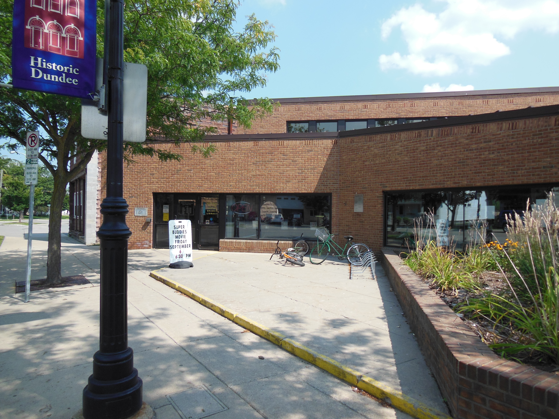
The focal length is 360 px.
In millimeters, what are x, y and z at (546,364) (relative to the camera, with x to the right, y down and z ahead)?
(2310, 1344, 3105)

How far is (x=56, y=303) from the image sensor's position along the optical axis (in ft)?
23.4

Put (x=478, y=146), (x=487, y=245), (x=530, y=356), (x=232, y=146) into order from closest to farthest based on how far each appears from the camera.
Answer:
(x=530, y=356) → (x=487, y=245) → (x=478, y=146) → (x=232, y=146)

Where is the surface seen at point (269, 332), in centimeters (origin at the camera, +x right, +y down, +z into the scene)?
(-14, 179, 520)

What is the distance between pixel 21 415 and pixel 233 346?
7.86ft

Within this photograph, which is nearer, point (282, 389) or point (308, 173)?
point (282, 389)

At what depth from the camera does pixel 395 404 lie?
3.52 meters

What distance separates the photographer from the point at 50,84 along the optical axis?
3.69 m

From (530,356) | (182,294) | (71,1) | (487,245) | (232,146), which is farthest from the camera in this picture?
(232,146)

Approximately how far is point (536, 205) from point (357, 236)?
8.94 metres

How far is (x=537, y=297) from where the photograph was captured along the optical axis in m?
4.02

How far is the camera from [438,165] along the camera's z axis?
11164mm

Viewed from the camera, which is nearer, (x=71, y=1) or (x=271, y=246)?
(x=71, y=1)

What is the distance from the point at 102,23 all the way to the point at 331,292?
7686 mm

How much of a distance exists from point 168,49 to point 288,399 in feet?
25.8

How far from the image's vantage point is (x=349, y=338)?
5.10 meters

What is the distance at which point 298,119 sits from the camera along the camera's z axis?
61.5 ft

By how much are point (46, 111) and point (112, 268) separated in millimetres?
7451

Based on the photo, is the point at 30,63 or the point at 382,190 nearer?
the point at 30,63

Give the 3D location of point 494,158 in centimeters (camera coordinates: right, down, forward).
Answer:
(604, -144, 1008)

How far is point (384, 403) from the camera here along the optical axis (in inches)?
141

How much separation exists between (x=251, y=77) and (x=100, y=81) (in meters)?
7.68

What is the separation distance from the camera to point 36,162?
747 centimetres
